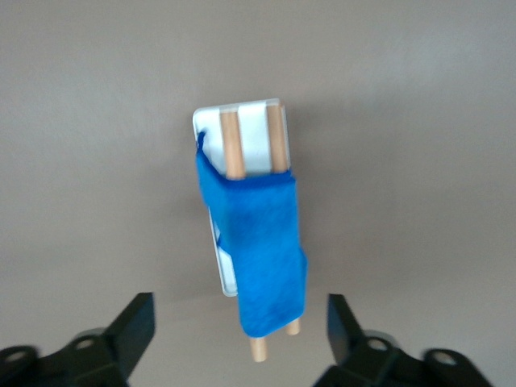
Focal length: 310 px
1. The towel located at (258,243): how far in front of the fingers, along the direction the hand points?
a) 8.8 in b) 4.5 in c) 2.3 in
b) 4.5 in
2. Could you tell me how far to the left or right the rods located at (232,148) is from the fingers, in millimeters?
12 mm left
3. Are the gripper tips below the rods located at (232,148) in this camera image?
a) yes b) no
a) yes
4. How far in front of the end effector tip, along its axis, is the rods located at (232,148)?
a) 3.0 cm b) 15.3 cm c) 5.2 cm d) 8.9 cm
d) 8.9 cm
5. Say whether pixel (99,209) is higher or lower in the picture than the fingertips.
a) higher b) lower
a) higher
